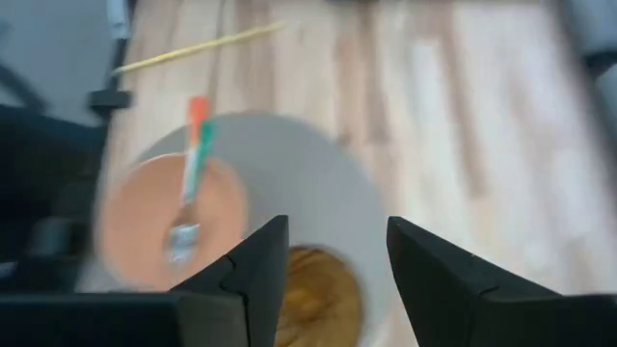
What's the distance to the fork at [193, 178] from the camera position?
354 millimetres
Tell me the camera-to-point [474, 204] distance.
434 millimetres
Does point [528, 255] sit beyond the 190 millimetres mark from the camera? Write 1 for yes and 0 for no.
1
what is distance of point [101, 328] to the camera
35 millimetres
